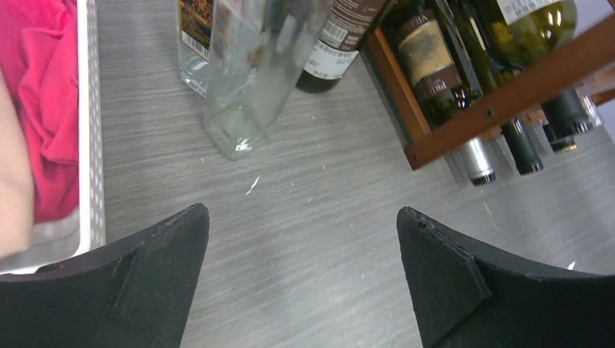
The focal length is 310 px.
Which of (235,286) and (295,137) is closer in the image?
(235,286)

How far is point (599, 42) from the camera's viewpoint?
0.690 feet

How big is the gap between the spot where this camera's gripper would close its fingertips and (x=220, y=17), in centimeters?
13.7

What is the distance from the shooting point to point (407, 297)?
0.333 meters

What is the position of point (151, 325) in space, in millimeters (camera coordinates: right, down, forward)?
(-48, 47, 97)

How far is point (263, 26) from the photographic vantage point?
190 millimetres

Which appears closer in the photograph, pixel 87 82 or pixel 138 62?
pixel 87 82

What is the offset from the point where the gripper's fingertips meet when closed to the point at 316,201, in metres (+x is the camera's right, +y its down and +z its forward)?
(0.012, 0.009, 0.187)

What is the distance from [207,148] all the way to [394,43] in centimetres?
27.3

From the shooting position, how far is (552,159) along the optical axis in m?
0.499

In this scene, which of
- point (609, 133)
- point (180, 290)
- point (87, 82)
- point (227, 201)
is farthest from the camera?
point (609, 133)

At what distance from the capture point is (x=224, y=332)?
266 mm

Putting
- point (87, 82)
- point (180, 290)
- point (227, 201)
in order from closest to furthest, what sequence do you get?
point (180, 290)
point (87, 82)
point (227, 201)

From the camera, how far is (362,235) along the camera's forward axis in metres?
0.340

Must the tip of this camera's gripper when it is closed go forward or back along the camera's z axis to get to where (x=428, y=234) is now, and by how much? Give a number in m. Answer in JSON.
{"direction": "back", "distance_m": 0.040}

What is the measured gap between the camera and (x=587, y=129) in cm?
27.7

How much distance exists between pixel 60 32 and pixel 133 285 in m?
0.240

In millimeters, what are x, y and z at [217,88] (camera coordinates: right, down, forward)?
(-72, -70, 250)

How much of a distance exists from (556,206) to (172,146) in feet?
1.748

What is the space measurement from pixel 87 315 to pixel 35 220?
0.619ft

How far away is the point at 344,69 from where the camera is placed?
342mm

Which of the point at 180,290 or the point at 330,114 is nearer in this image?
the point at 180,290

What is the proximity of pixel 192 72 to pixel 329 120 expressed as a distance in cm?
16.1

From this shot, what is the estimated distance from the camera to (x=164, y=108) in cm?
31.5

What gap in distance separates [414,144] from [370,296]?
0.184 metres

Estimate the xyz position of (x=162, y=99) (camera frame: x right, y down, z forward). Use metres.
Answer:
(-0.147, -0.078, 0.317)

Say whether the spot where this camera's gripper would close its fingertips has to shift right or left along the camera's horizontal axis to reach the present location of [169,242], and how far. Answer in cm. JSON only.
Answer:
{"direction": "left", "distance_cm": 4.6}
